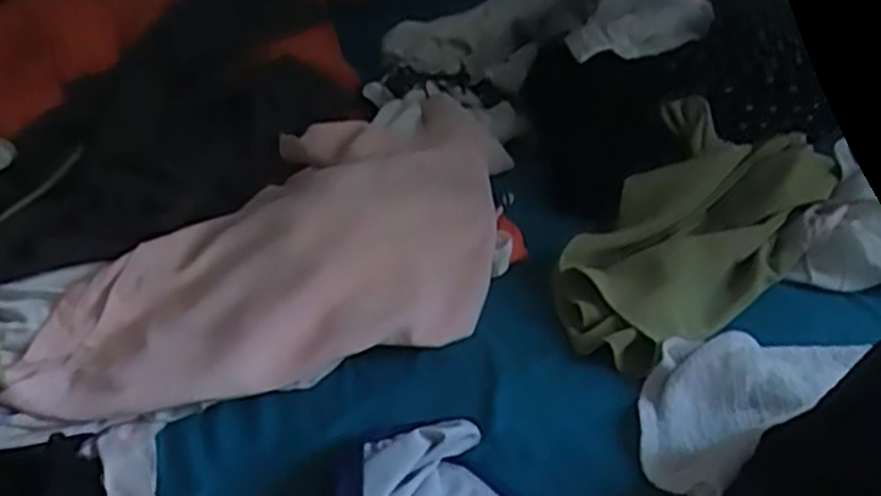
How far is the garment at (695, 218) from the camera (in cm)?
80.2
